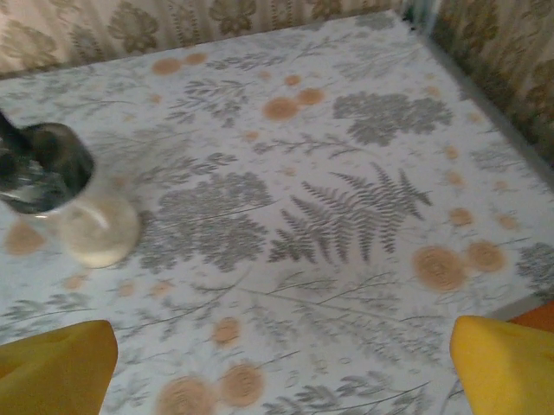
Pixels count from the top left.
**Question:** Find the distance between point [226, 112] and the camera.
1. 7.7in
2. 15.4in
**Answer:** 2

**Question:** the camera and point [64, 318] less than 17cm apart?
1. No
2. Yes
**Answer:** 1

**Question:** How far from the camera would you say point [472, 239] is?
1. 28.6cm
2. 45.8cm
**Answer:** 1

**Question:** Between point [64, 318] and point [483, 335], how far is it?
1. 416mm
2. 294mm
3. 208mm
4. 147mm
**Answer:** 2

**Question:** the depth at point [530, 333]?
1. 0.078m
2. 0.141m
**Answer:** 1

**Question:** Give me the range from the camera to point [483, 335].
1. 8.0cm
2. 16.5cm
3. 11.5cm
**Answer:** 1

